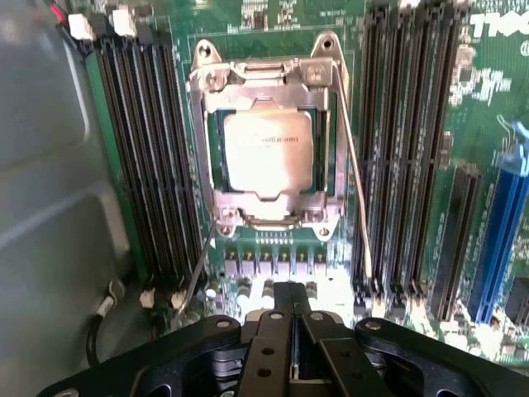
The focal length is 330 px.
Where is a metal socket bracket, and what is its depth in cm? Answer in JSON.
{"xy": [298, 83], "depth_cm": 14.9}
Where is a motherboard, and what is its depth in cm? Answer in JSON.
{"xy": [232, 103], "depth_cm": 15.4}
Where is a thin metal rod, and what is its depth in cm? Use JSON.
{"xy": [368, 268], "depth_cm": 18.3}
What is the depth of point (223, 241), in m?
0.195
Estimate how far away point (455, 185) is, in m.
0.161
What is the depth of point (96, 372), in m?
0.078
